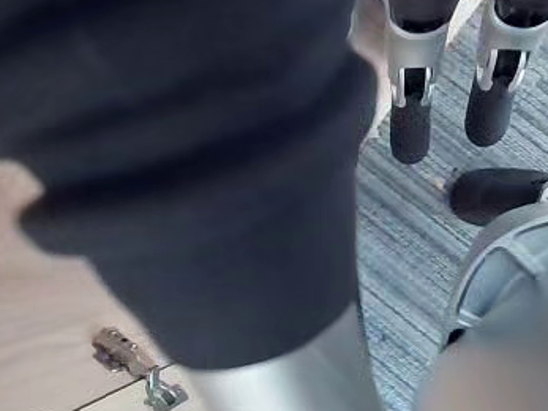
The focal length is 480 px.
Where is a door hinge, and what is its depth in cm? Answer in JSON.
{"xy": [139, 367], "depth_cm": 47.0}
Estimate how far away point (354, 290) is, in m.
0.07
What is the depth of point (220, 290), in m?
0.06
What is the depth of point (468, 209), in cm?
56.1
